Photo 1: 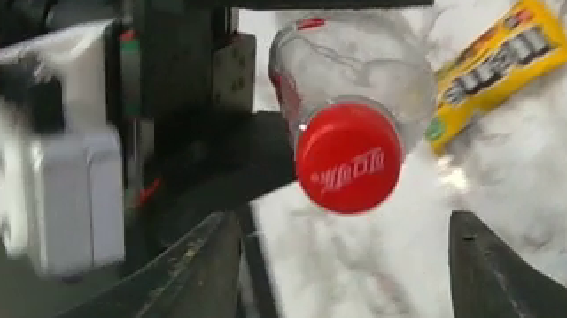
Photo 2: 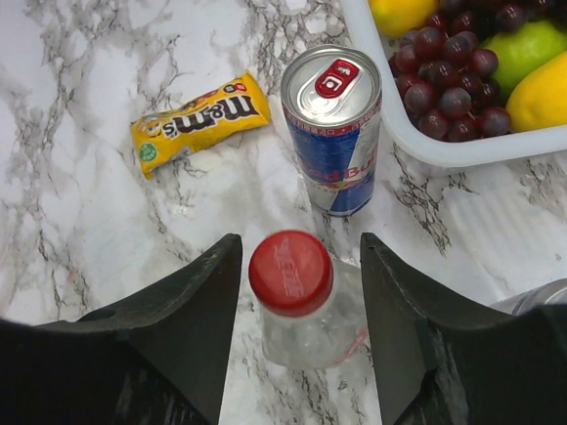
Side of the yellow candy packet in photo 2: left.
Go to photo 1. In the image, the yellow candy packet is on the right.
